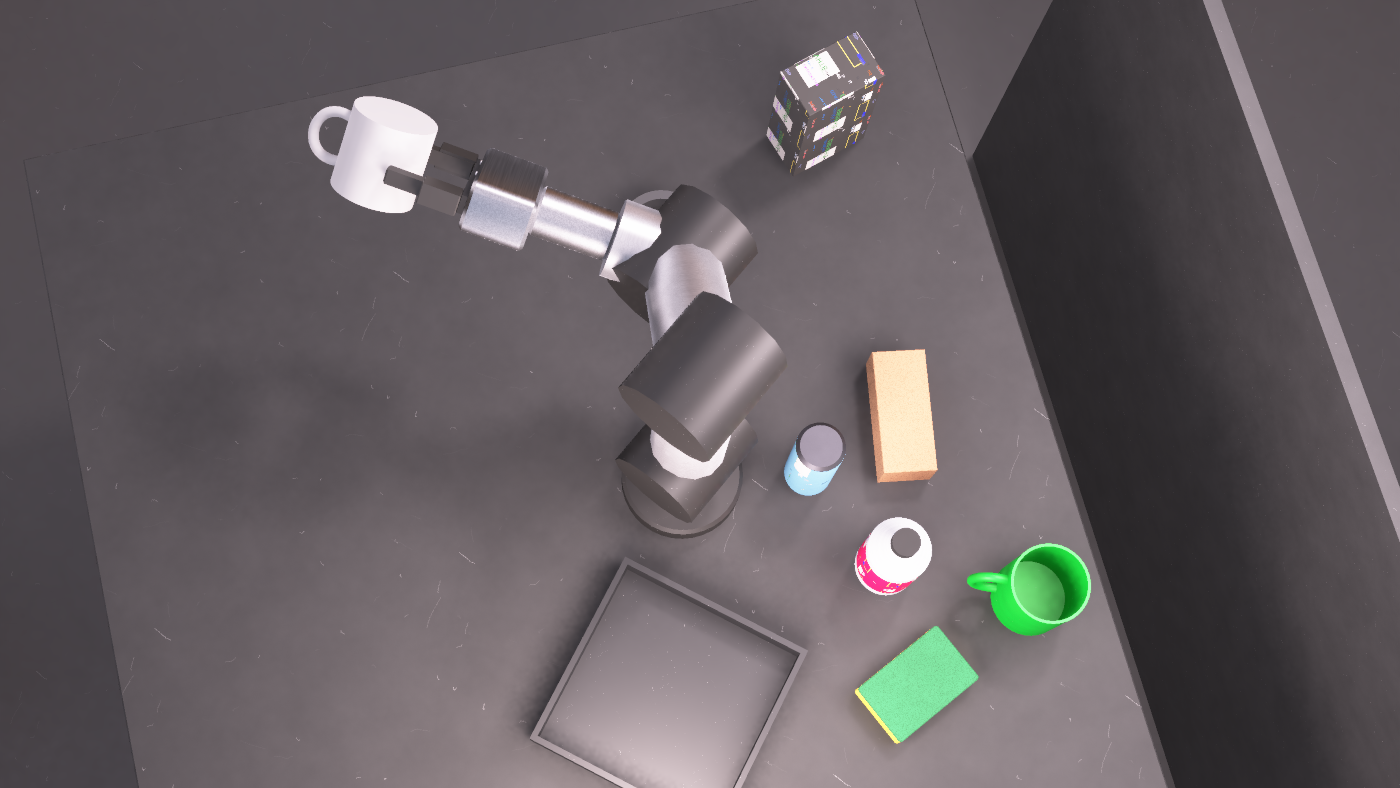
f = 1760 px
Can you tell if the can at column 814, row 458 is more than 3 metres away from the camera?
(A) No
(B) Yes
(A)
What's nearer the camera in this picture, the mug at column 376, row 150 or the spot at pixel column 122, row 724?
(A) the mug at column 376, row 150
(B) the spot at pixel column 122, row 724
(A)
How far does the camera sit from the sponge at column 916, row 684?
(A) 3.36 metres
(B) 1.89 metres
(B)
